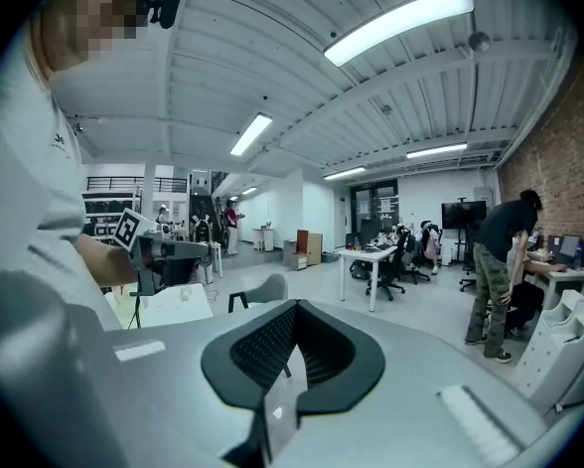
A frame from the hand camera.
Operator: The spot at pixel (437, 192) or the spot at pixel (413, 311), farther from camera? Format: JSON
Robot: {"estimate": "spot at pixel (437, 192)"}
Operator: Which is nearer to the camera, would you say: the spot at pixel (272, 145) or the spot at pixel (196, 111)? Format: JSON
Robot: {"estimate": "spot at pixel (196, 111)"}
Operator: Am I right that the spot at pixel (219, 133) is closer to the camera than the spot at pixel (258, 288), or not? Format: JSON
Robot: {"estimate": false}
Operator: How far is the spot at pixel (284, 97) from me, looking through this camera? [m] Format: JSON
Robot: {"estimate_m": 1.6}
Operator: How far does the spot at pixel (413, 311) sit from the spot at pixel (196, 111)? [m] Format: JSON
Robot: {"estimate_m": 4.3}
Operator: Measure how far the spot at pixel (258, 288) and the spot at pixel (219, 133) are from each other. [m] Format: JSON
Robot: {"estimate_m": 2.8}
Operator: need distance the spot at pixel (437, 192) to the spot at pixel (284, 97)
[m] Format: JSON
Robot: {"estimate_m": 4.7}
